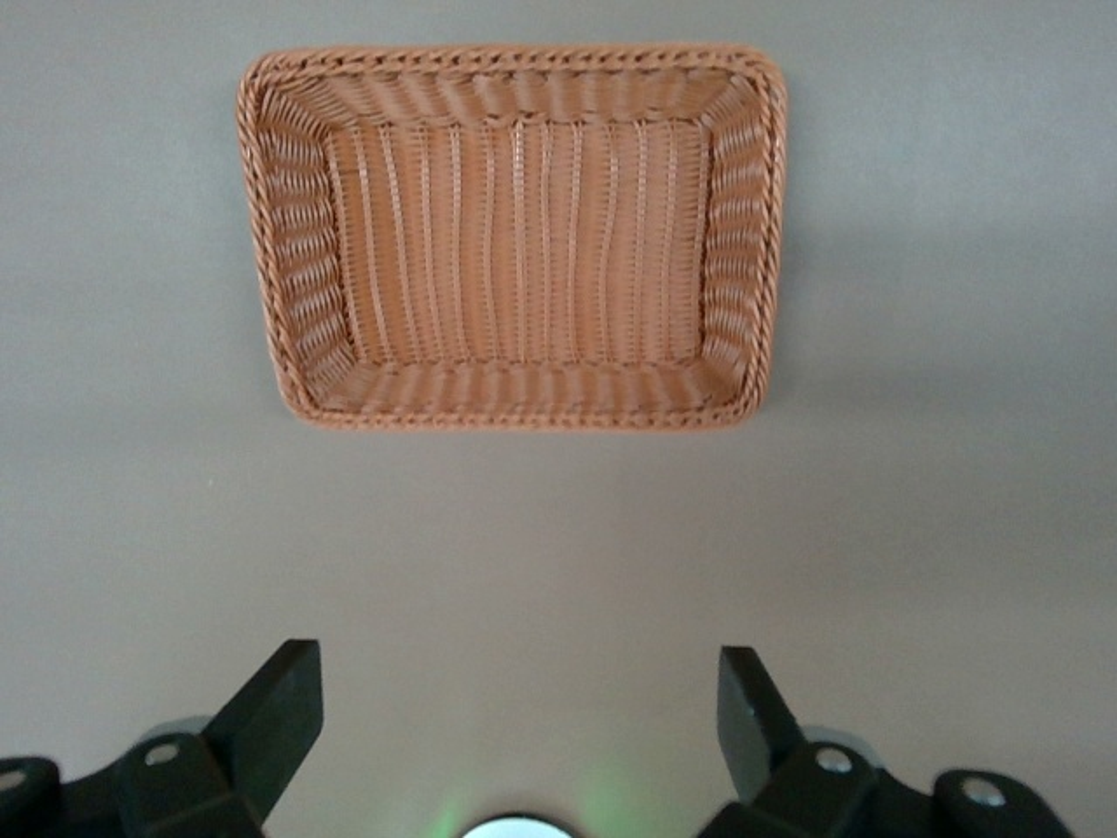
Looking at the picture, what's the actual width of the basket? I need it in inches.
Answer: roughly 9.5 in
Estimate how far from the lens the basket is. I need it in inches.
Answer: roughly 19.4 in
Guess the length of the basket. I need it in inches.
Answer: roughly 13.5 in
